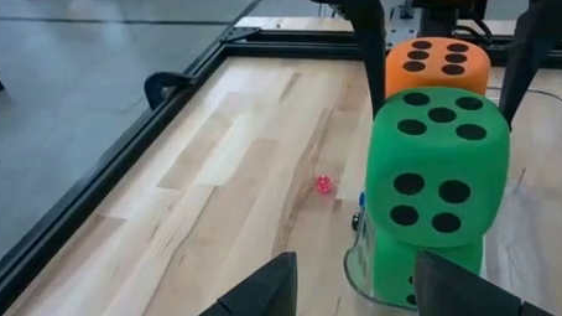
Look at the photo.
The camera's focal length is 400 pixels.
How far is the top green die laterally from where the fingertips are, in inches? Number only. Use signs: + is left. -2.2
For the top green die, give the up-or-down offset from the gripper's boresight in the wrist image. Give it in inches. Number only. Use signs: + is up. 0.4
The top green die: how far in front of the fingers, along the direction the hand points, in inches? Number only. 4.9
